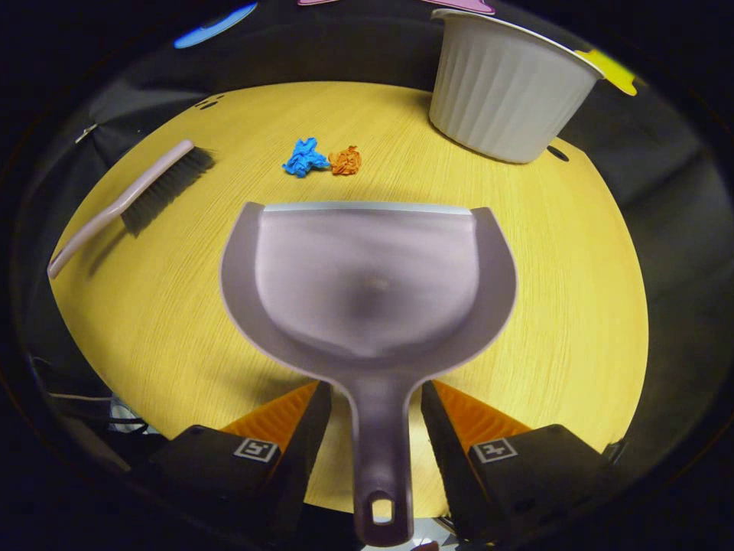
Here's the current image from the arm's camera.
The image puts the blue paper crumple at [304, 158] at a depth of 221 millimeters.
Measured from the camera, the grey dustpan at [368, 282] is 172 millimeters away.
The z-distance from the camera to the yellow desktop at [575, 306] is 174 millimeters.
Straight-line distance, the blue paper crumple at [304, 158] to the grey dustpan at [368, 282]: 166 millimeters.
The depth of the spot at [227, 271] is 142 millimeters.
The depth at the spot at [329, 117] is 293 millimeters.
In camera coordinates, the spot at [250, 327] has a depth of 130 millimeters.
The distance between the camera and the spot at [375, 421] comes out to 105 millimeters.
